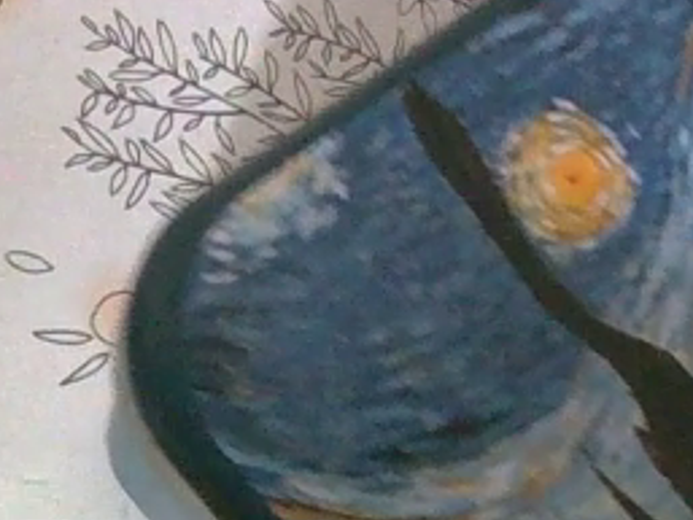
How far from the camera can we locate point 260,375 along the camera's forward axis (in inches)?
3.27

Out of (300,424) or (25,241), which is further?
(25,241)

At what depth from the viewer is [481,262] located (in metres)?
0.089

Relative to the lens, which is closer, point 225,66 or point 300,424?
point 300,424

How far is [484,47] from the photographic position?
95mm

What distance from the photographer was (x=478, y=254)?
89 mm

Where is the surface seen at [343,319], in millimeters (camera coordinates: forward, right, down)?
(85, 0, 5)

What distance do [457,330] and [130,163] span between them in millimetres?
85

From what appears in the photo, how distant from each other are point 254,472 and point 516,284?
0.087 ft

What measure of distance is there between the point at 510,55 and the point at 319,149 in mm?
20

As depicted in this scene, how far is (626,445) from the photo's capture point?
0.087 meters

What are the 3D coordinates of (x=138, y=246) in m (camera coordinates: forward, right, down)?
(0.157, -0.029, -0.002)

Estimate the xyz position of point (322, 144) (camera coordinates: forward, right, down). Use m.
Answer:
(0.090, -0.002, -0.010)

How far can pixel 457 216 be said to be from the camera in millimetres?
89

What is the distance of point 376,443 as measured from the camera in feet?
0.273

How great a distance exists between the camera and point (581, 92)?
96 mm

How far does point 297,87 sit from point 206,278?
8.8 cm

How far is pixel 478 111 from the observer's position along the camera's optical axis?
0.093m

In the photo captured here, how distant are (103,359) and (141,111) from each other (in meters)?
0.037

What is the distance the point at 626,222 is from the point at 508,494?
0.027 m
